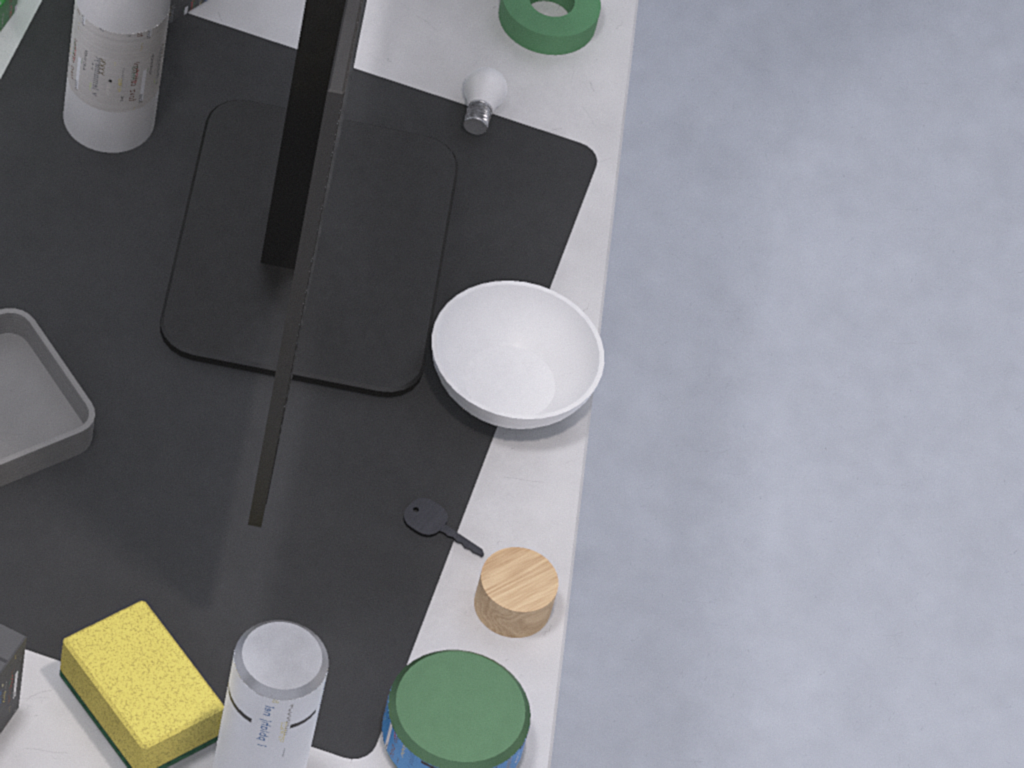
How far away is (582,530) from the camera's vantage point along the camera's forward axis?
3.249 metres

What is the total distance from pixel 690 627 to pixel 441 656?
928 mm

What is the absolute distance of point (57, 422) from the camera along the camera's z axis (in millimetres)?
2398

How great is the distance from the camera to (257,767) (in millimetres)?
2206

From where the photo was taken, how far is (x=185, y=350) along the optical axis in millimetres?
2441

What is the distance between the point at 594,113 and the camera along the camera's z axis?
263.3 cm

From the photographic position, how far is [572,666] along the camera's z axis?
3164 millimetres

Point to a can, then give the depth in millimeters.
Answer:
(456, 713), 2276 millimeters

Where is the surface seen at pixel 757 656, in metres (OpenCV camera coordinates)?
(0.202, 0.225, 3.200)

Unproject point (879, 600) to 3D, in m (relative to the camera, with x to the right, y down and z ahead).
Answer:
(0.308, 0.182, 3.255)

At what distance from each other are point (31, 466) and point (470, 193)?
378 mm

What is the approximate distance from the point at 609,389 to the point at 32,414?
1.021 m

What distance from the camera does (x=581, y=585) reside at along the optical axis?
10.547 feet

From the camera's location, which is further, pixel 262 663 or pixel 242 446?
pixel 242 446

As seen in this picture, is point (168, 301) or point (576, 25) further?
point (576, 25)

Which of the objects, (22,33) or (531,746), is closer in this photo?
(531,746)

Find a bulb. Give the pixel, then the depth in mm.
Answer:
(483, 98), 2592 mm

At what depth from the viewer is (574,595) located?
3207 mm

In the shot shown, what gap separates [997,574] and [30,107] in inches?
42.99
